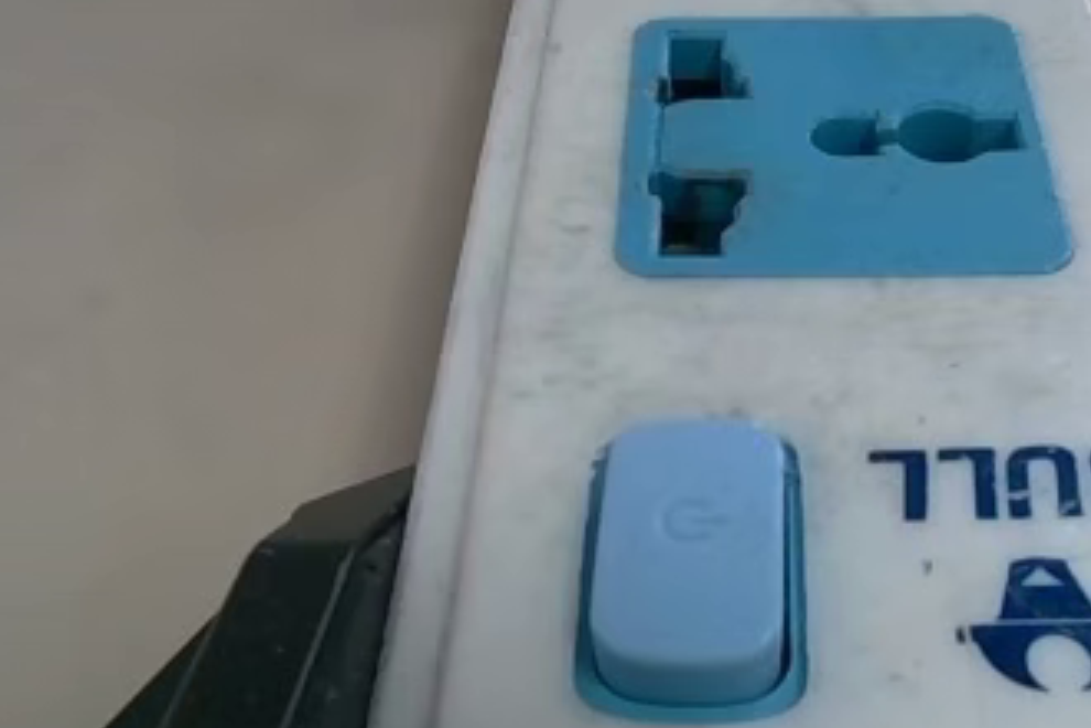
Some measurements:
Using the wrist camera's axes, express the position of the switch at (689,564) relative to the power strip at (874,686) as left/right, up/down and forward/back distances.
10 mm to the left, then 7 mm up, then 2 mm forward
Robot gripper fingers open to 26 mm: is the switch too wide to fit between them?
a. No
b. Yes
a.
